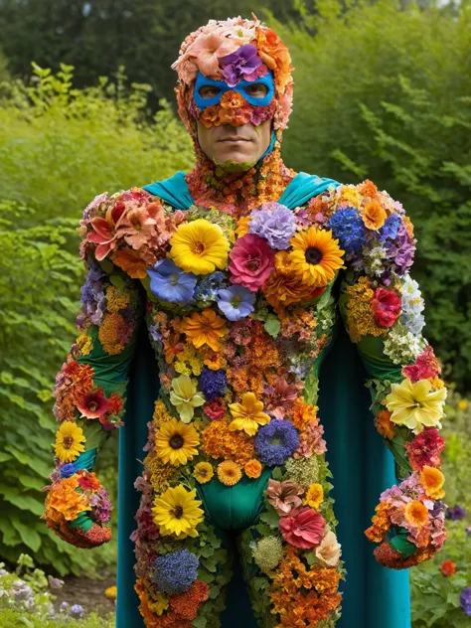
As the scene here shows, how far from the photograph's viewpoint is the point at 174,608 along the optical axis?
9.73 ft

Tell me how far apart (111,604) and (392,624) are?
2.70m

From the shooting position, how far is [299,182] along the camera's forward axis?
3.09 meters

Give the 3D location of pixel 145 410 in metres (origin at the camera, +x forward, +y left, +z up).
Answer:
(3.29, 0.27, -0.29)

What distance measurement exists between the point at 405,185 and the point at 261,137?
6.57m

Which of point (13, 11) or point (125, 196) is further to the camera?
point (13, 11)

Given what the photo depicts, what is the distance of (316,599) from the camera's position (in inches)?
115

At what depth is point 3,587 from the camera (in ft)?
14.3

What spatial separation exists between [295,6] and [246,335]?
906 cm

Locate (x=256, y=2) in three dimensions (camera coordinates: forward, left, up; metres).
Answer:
(26.08, -0.50, 7.28)

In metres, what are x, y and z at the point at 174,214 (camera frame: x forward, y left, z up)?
(3.02, 0.17, 0.27)

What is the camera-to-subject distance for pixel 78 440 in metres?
3.02

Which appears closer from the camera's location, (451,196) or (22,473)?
(22,473)

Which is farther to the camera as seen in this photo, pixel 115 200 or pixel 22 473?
pixel 22 473

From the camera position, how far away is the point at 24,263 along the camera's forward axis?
5922 millimetres

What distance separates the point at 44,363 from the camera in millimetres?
5973

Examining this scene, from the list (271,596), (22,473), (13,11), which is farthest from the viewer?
(13,11)

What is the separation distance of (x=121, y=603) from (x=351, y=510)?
737 millimetres

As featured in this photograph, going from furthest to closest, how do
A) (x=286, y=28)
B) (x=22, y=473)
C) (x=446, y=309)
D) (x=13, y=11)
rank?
(x=13, y=11) → (x=286, y=28) → (x=446, y=309) → (x=22, y=473)

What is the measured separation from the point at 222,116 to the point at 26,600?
2.23 metres

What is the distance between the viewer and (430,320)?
8984 mm

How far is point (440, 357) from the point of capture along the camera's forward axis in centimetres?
886

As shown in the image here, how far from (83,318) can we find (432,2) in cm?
873
